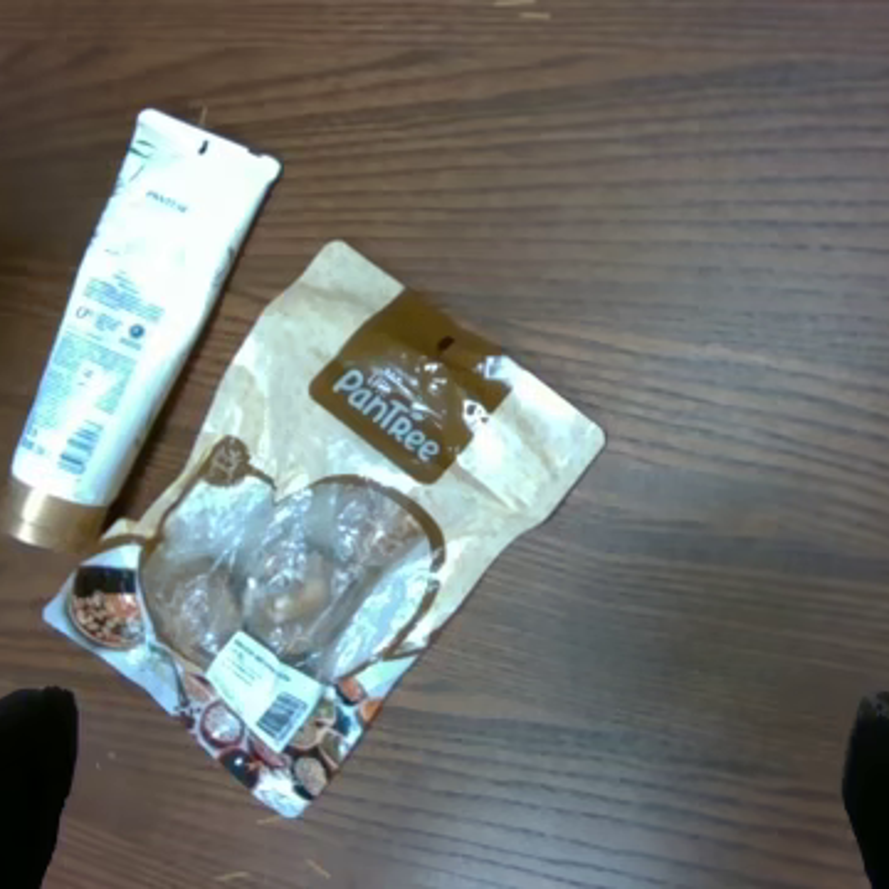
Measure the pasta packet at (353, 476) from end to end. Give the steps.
Physical span ~ 23.0 cm
Edges: (163, 708), (471, 334)
Apparent span = sqrt((471 - 163)**2 + (708 - 334)**2) = 484 px
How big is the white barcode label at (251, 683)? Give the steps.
Physical span ~ 5.0 cm
Edges: (216, 657), (303, 722)
Apparent span = sqrt((303 - 216)**2 + (722 - 657)**2) = 109 px
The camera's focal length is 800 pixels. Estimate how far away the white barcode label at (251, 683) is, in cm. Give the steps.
Distance from the camera = focal length * physical span / apparent span = 800 * 5.0 / 109 = 36.7 cm
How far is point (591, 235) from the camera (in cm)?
34.7
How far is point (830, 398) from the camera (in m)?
0.316
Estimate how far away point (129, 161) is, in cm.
39.4
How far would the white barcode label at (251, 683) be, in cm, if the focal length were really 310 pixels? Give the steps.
Distance from the camera = focal length * physical span / apparent span = 310 * 5.0 / 109 = 14.2 cm
